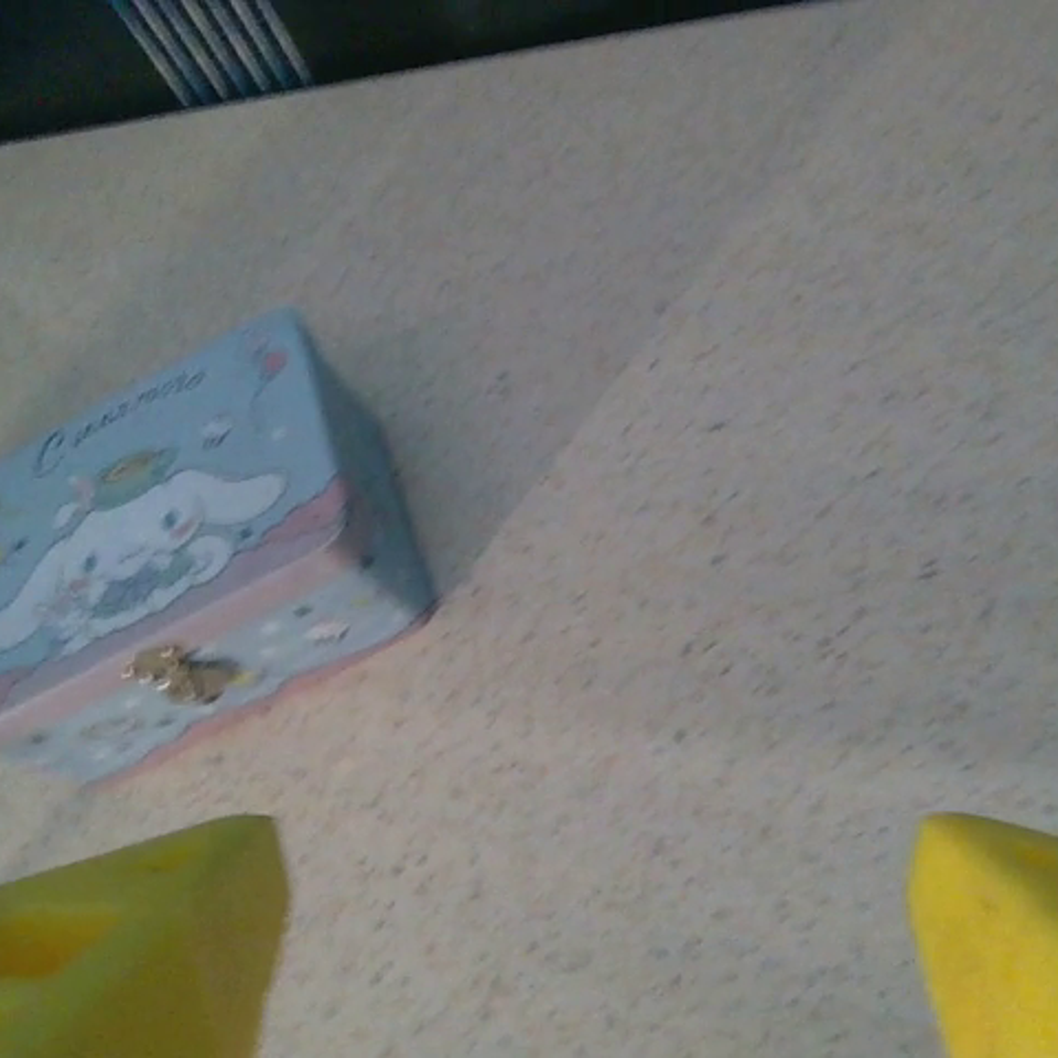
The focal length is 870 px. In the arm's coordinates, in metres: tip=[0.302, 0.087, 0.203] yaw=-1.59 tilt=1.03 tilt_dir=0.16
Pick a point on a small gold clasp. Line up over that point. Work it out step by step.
Small gold clasp: pixel (179, 673)
Spot straight below the gripper: (780, 985)
Error right in the image ≈ -0.196 m
Error up in the image ≈ 0.101 m
Image right, in the arm's axes = (cos(yaw), sin(yaw)) = (cos(-1.59), sin(-1.59)) = (-0.019, -1.000)
Image up, in the arm's axes = (-sin(yaw), cos(yaw)) = (1.000, -0.019)
Move = error right * image right + error up * image up = -0.196 * (-0.019, -1.000) + 0.101 * (1.000, -0.019) = (0.105, 0.194) m
Target = tip + move = (0.302, 0.087) + (0.105, 0.194) = (0.407, 0.281) m
Distance to move = sqrt(0.105^2 + 0.194^2) = 0.221 m
Lined up before moving (within 0.02 m)? 0.221 >= 0.02, so no
